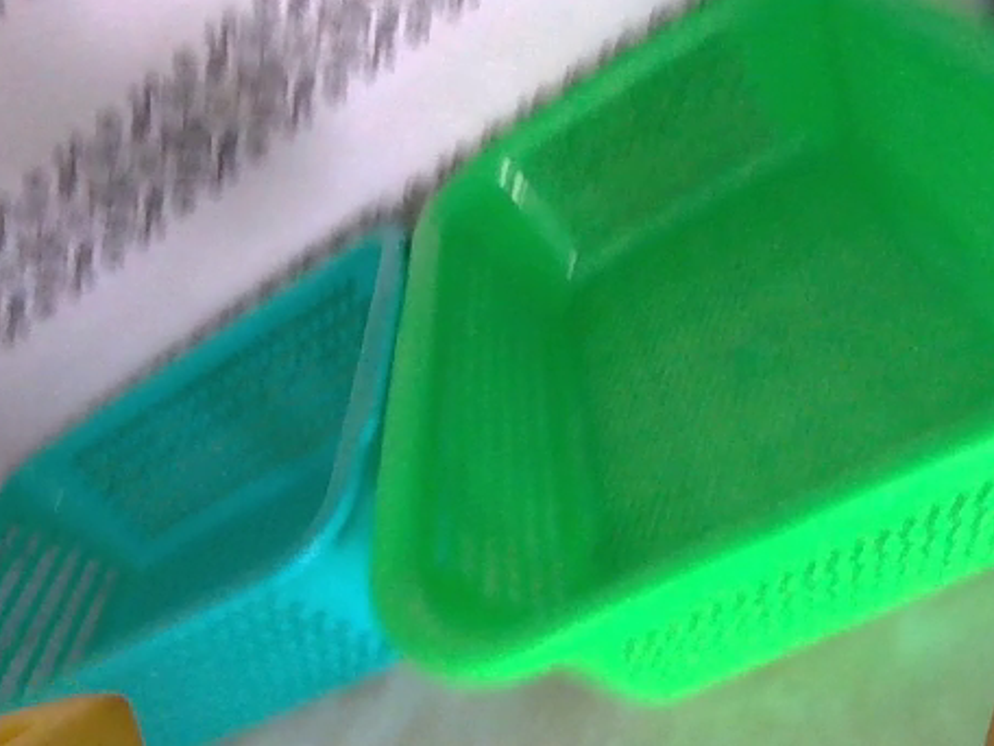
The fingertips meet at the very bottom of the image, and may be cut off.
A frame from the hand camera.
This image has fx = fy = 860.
range to the green basket at pixel (801, 328) from gripper tips = 13.1 inches
